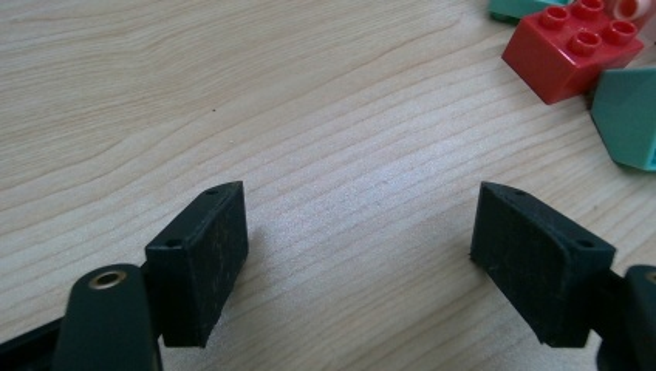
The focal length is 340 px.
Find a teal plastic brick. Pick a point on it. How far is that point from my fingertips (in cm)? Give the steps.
Where the fingertips would meet: pixel (356, 208), depth: about 11.4 cm
Teal plastic brick: pixel (625, 96), depth: about 11.7 cm
Ahead = object depth - fingertip depth = 11.7 - 11.4 = 0.3 cm
Right of the fingertips: about 9.5 cm
Down from the fingertips: about -3.9 cm
Total distance = sqrt(ahead^2 + right^2 + down^2) = sqrt(0.3^2 + 9.5^2 + (-3.9)^2) = 10.3 cm
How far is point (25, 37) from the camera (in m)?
0.15
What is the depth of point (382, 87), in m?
0.14
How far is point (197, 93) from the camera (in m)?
0.14
